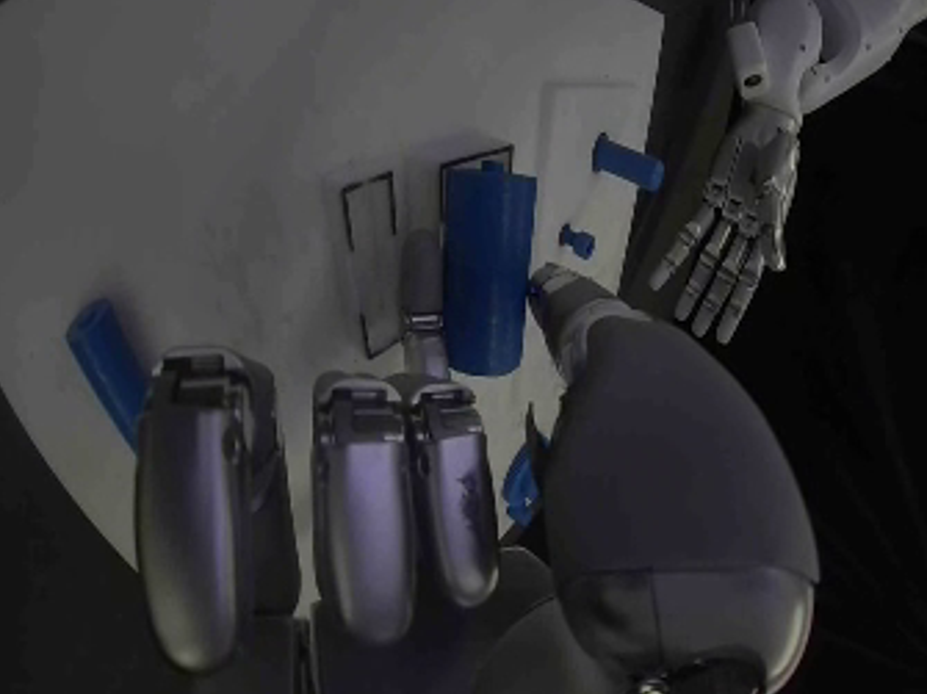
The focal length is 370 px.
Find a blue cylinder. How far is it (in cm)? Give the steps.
Pixel: (488, 211)
Opposite edges: (446, 268), (529, 268)
Apparent size = 529 - 446 = 83 px
Real size: about 3.0 cm
Distance from the camera = focal length * real size / apparent size = 370 * 3.0 / 83 = 13.4 cm
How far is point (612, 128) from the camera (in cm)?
22.7
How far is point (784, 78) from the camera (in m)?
0.273
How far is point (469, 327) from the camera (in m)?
0.136
